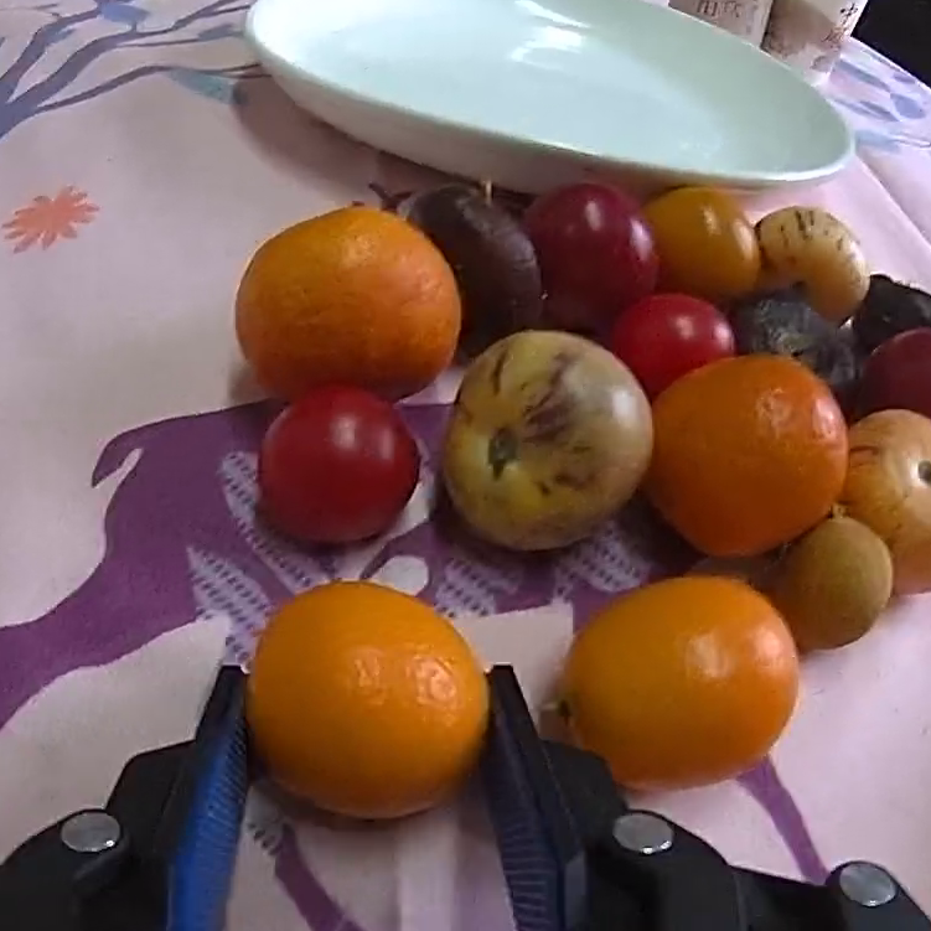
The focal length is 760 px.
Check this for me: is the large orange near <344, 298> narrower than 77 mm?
yes

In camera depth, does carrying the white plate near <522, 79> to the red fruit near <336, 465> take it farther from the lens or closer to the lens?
closer

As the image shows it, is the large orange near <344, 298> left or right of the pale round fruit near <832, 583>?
left

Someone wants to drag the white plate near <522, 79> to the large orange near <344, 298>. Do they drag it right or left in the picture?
left

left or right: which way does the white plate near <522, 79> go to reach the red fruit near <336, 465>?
left

